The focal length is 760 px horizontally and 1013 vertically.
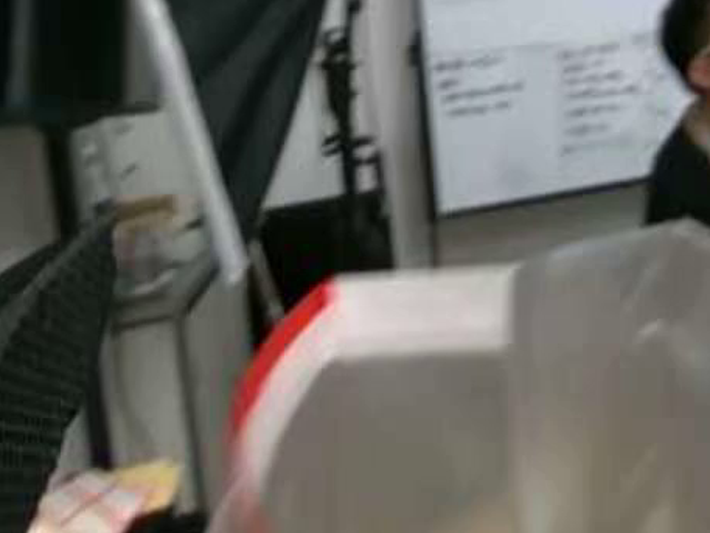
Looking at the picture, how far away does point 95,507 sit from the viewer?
4.172 ft

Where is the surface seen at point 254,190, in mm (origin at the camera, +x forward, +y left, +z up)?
(1294, 174, 100)

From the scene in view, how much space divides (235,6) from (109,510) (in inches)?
26.25

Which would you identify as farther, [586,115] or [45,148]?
[586,115]

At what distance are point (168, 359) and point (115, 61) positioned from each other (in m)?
0.673

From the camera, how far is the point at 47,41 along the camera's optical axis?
3.414 feet

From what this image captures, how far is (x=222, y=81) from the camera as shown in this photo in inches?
48.87

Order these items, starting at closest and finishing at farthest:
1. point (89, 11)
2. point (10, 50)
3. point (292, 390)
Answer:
point (292, 390), point (10, 50), point (89, 11)

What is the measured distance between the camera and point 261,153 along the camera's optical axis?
1.301 metres

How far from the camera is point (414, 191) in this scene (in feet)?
8.759

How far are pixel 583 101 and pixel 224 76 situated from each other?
5.476 feet

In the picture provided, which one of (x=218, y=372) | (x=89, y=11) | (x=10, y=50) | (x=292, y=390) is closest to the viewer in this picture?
(x=292, y=390)

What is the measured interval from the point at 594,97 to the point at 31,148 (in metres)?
1.909

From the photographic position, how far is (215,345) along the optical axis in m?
2.197

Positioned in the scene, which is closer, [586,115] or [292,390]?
[292,390]

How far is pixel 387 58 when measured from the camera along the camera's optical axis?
260.3 cm

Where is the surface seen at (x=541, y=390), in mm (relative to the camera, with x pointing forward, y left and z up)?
(401, -99, -49)

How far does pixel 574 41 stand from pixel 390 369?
2.350 metres

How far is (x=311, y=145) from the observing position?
274.6cm

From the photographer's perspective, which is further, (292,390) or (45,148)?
(45,148)

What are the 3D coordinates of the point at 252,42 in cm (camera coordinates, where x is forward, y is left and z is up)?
(127.3, 17.6, 28.9)

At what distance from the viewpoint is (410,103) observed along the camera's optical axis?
8.608ft

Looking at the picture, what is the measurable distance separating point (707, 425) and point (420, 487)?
0.146 metres
